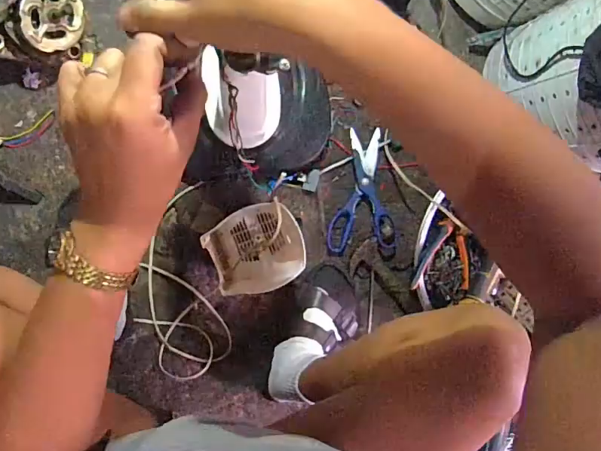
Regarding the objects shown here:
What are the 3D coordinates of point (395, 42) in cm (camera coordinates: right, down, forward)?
(4.5, -7.8, 19.3)

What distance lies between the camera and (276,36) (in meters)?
0.204

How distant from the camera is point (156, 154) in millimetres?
251

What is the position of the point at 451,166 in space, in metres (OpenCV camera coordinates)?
(0.073, -0.026, 0.214)

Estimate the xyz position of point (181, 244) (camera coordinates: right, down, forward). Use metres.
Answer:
(-0.186, 0.032, 0.720)

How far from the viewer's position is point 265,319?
74.8 centimetres

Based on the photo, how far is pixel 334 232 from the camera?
758 mm

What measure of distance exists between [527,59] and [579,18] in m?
0.123

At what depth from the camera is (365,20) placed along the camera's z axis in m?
0.193

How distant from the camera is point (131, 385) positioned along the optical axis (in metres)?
0.703

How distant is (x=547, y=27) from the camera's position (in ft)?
1.980

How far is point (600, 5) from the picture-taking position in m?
0.483

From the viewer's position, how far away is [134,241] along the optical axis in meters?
0.277
